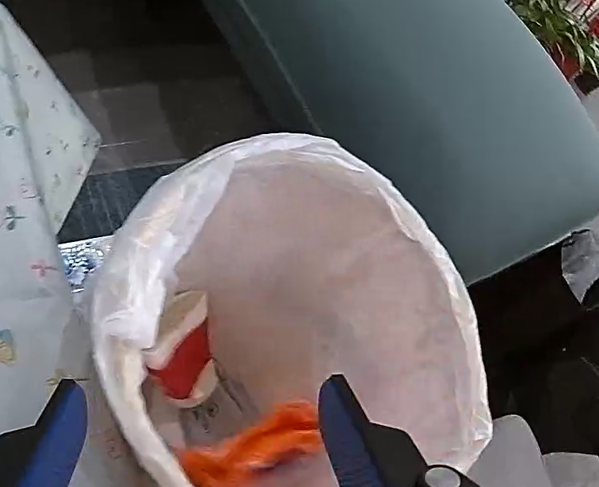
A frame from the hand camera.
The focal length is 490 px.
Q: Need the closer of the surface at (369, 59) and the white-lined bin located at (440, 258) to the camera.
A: The white-lined bin located at (440, 258)
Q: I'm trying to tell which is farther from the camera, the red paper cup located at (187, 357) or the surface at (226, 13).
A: The surface at (226, 13)
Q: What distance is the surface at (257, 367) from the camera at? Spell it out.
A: Four hundred sixty-five millimetres
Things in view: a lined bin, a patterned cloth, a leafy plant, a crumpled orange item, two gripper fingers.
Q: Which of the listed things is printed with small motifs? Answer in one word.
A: Cloth
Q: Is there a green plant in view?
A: Yes, in the top right corner.
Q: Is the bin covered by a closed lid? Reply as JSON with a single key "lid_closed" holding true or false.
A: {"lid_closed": false}
